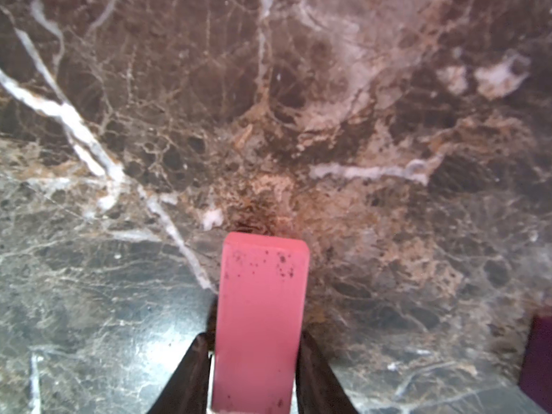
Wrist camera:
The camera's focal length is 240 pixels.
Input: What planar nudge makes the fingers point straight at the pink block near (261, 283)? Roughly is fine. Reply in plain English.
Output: Correction is 0 cm right and 3 cm up.
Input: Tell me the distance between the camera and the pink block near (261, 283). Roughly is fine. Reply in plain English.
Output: Maybe 8 cm.
